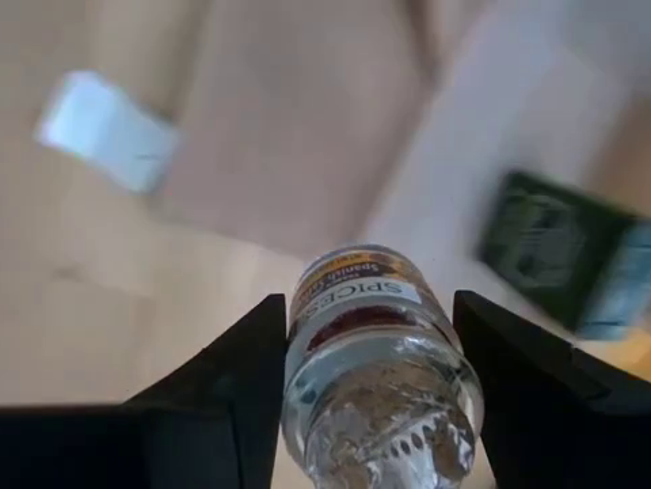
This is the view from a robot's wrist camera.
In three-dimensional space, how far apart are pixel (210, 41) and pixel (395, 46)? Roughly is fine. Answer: Roughly 82 mm
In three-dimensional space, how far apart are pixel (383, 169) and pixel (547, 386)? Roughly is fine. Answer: Roughly 169 mm
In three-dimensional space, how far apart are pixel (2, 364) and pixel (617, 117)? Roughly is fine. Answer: Roughly 353 mm
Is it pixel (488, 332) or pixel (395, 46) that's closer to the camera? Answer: Pixel (488, 332)
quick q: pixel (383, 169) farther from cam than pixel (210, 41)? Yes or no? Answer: Yes
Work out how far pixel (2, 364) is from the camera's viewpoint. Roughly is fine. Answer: Roughly 221 mm
